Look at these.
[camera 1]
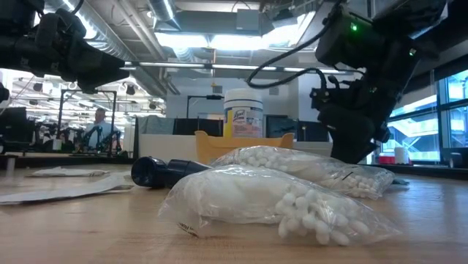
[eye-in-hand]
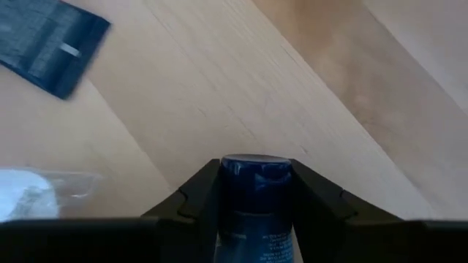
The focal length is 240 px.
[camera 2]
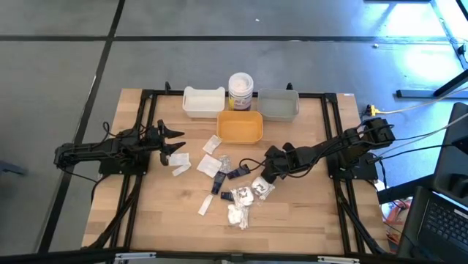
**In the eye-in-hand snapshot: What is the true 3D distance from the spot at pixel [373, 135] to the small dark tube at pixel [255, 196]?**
about 3.0in

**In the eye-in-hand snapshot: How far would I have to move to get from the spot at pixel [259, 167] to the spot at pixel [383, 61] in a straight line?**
about 3.7in

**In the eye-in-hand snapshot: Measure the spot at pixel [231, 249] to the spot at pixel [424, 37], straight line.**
about 5.7in

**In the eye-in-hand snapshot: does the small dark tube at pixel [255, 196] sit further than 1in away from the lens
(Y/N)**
Y

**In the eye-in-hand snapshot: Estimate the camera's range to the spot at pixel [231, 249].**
about 3.3in

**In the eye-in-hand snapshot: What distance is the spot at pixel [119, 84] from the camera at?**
about 4.7in

